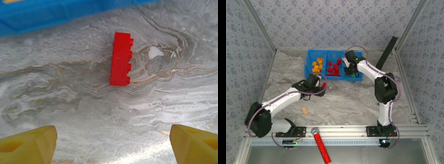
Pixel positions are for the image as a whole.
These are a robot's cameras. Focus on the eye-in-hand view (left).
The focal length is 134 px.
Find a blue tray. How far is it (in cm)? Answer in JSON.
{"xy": [51, 13], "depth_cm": 14.3}
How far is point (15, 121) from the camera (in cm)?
17.7
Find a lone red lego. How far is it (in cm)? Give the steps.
Position in the image: (121, 58)
Edges: (119, 85), (123, 33)
Apparent size = sqrt((123 - 119)**2 + (85 - 33)**2) = 52 px
Real size ~ 6.3 cm
Depth = focal length * real size / apparent size = 134 * 6.3 / 52 = 16.2 cm
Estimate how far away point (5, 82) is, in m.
0.18
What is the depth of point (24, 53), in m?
0.19
